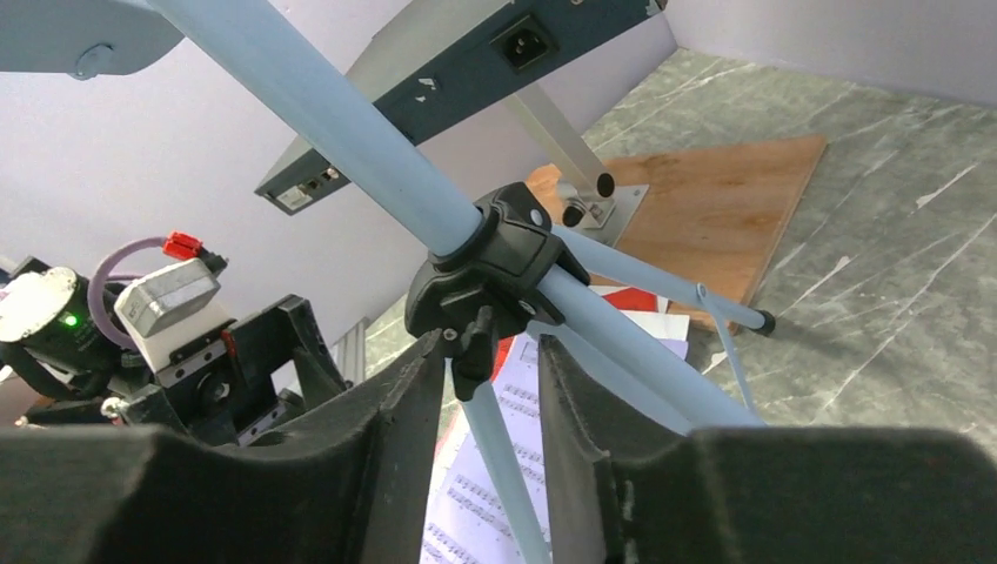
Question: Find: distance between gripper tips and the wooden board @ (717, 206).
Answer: 43.0 centimetres.

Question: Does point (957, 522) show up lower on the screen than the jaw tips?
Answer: Yes.

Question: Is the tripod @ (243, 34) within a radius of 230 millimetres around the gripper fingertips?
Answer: Yes.

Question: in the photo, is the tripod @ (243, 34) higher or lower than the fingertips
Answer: Higher.

